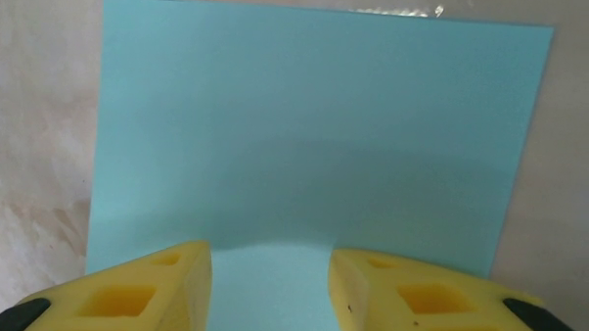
Operator: Is the paper at (315, 128) within 0.02 m of the gripper's line of approach? Answer yes or no.
Robot: No.
